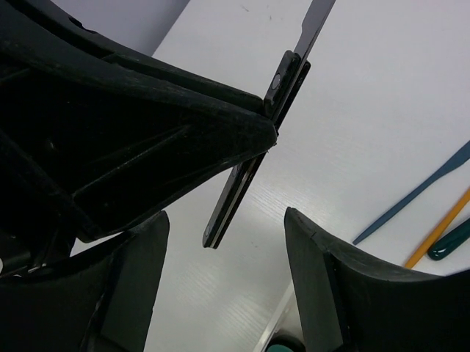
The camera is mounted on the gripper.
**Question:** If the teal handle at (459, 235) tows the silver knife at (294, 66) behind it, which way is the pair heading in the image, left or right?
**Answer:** right

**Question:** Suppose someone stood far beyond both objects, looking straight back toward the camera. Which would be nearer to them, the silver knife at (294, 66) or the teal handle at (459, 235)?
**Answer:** the teal handle

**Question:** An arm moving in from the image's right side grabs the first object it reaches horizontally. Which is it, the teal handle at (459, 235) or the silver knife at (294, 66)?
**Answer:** the teal handle

